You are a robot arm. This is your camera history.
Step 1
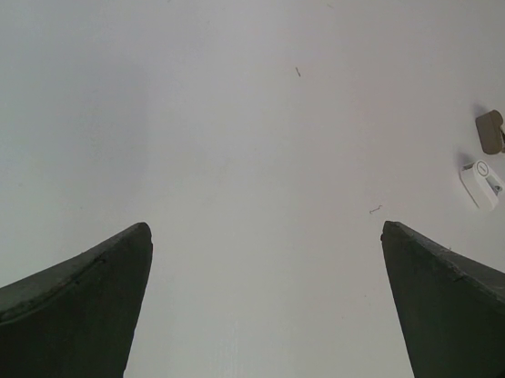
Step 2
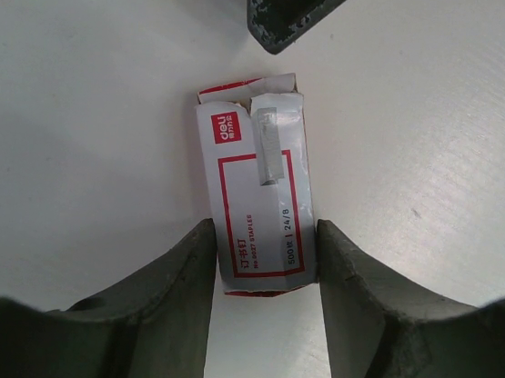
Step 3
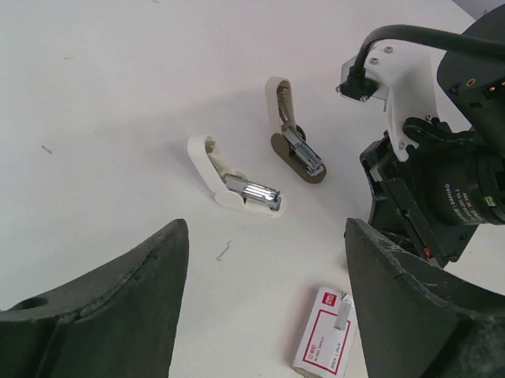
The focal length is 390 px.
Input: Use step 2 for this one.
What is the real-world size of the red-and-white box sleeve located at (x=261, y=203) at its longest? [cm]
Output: Approx. 7.2 centimeters.
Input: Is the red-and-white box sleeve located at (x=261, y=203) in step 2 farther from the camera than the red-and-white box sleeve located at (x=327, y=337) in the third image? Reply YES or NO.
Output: NO.
